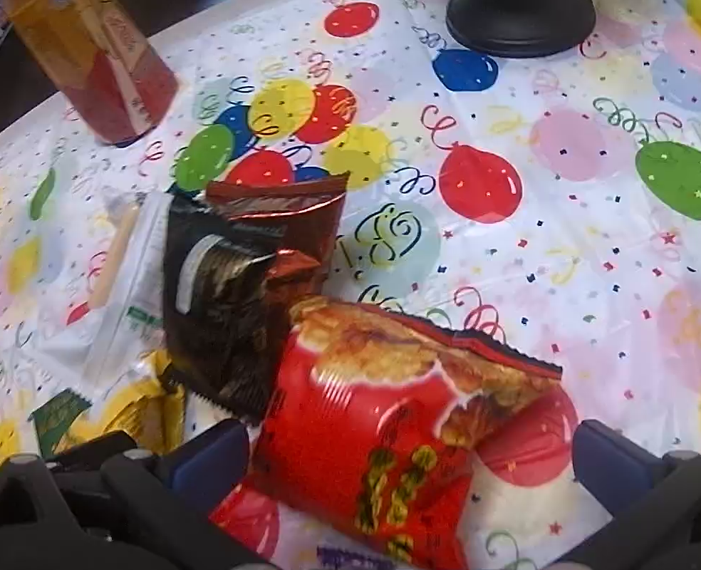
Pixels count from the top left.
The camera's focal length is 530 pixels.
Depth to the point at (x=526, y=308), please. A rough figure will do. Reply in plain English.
The distance from the camera to the point at (x=526, y=308) comes out to 209 mm.

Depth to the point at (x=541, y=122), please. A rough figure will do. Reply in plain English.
The distance from the camera to the point at (x=541, y=122) comes out to 252 mm.

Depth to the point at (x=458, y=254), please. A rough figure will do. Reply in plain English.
The distance from the camera to the point at (x=458, y=254) comes out to 231 mm.

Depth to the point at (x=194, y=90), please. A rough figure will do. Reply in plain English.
The distance from the camera to the point at (x=194, y=90) comes out to 361 mm.

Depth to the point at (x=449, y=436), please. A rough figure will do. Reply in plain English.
The distance from the camera to the point at (x=449, y=436) comes out to 146 mm.

